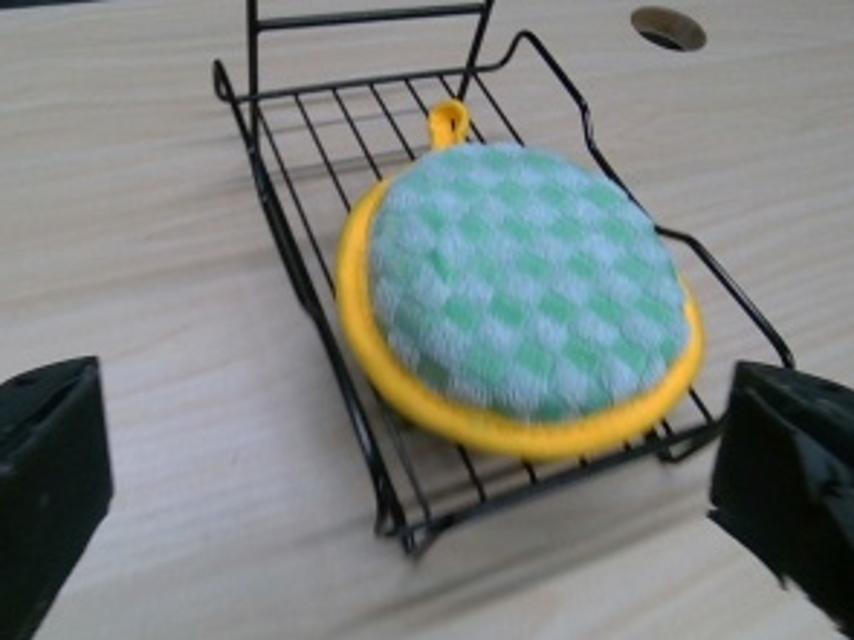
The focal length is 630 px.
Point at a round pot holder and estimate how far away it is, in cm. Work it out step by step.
Location: (522, 322)
Edge pixels: (349, 217), (686, 390)
Apparent size = √((686 − 349)² + (390 − 217)²) = 379 px
Actual size ≈ 11.9 cm
Distance from the camera = focal length × actual size ÷ apparent size = 630 × 11.9 ÷ 379 = 19.8 cm
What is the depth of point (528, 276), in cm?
19.0
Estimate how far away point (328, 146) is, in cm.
30.8
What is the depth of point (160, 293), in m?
0.25
